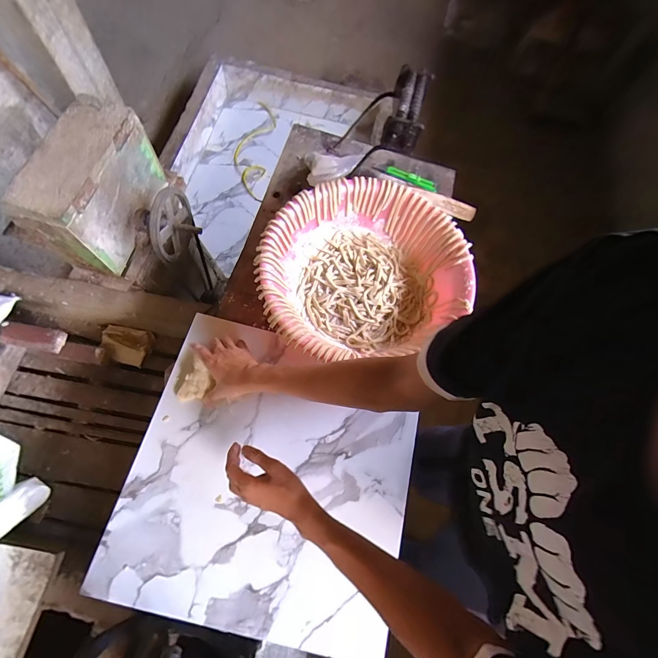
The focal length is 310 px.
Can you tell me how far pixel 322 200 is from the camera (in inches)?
26.31

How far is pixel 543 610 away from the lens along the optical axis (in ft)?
0.892

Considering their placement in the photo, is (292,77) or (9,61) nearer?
(9,61)

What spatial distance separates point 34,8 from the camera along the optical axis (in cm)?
104.8

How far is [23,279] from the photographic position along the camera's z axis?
2.830 ft

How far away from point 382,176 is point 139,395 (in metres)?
0.945

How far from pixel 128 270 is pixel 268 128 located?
160.6cm

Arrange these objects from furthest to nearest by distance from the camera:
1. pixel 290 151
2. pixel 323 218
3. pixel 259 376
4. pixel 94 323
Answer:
pixel 94 323 > pixel 290 151 > pixel 323 218 > pixel 259 376

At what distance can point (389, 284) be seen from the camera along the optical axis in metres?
0.691

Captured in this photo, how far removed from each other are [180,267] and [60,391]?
0.517 meters

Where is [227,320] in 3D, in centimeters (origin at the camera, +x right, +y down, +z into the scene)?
(-21.2, -1.7, 65.3)

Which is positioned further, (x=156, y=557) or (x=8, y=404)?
(x=8, y=404)

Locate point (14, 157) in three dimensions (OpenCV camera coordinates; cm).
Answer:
(-123.2, -67.2, 121.9)

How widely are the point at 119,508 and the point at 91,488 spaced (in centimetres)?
47.6

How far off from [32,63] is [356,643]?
2.026 metres

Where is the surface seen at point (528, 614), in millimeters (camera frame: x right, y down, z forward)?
(179, 256, 280)

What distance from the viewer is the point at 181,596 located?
50.1 centimetres

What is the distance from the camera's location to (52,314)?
1001 mm

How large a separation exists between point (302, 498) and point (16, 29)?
5.822ft

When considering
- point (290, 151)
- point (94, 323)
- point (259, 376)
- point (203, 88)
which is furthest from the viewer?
point (203, 88)

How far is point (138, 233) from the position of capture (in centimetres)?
86.2

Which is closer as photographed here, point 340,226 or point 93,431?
point 340,226

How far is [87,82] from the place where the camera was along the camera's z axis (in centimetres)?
130.1
